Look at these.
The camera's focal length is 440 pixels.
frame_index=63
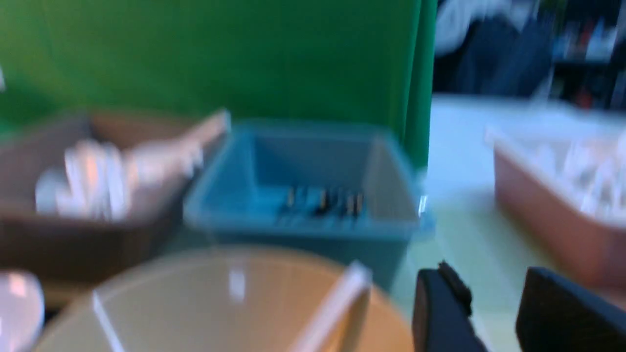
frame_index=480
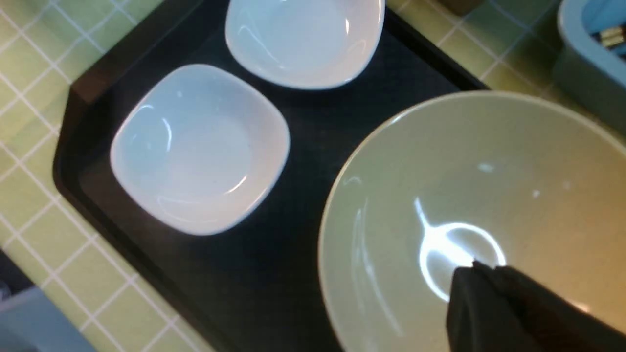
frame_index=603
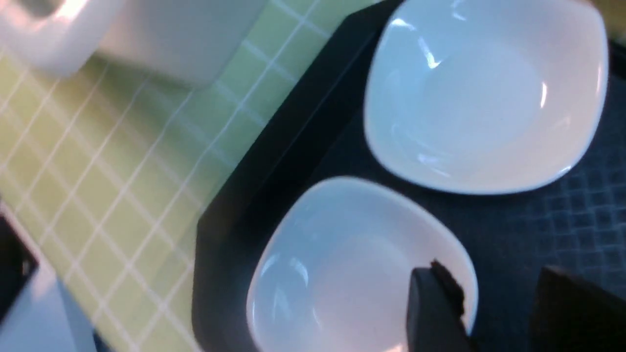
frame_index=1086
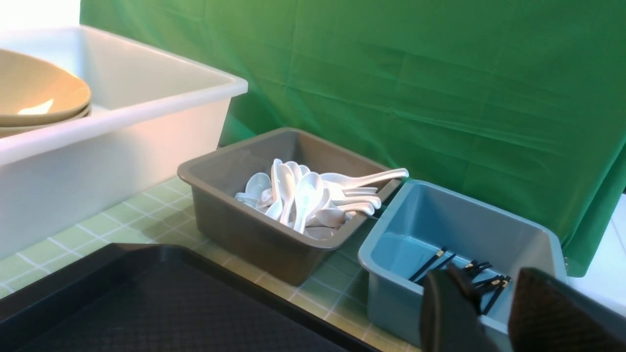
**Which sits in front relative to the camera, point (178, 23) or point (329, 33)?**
point (329, 33)

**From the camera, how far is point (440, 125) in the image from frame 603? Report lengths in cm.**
27.9

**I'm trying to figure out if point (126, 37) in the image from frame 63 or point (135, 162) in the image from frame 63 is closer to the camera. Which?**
point (135, 162) in the image from frame 63

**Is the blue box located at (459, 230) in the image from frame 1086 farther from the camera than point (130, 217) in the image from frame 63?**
Yes

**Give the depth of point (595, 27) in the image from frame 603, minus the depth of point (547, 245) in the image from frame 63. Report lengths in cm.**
-25.2

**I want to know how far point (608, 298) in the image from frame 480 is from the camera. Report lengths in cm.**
27.6

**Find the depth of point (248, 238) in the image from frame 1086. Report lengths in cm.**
53.2

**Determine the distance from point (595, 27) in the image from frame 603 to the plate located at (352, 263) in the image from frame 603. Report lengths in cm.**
19.0

